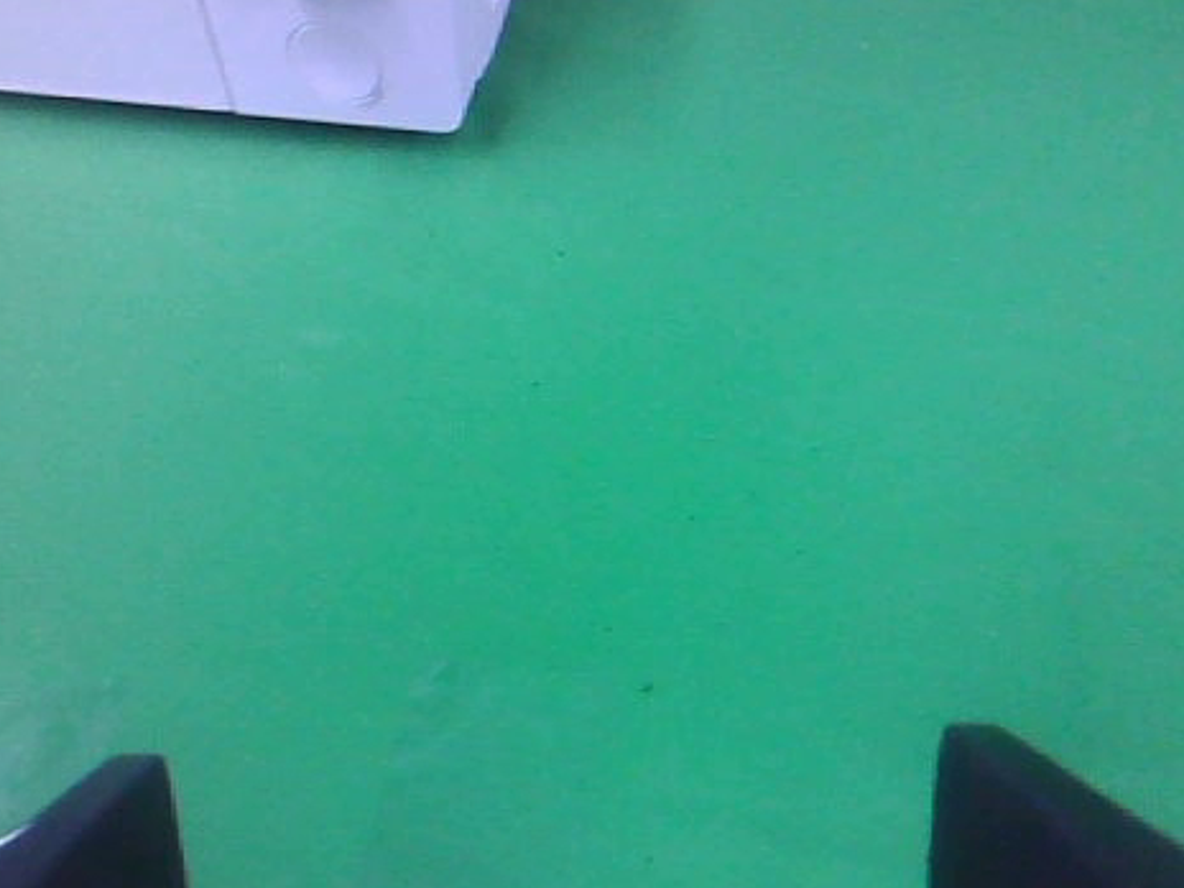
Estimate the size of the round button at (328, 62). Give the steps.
Actual span ~ 3.3 cm
Edges: (290, 51), (379, 77)
Apparent span = sqrt((379 - 290)**2 + (77 - 51)**2) = 93 px
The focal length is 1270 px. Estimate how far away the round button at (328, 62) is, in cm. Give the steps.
Depth = focal length * actual span / apparent span = 1270 * 3.3 / 93 = 45.1 cm
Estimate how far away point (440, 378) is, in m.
0.442
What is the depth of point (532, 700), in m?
0.382
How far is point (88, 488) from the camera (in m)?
0.421
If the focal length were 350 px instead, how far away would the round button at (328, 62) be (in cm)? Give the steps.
Depth = focal length * actual span / apparent span = 350 * 3.3 / 93 = 12.4 cm
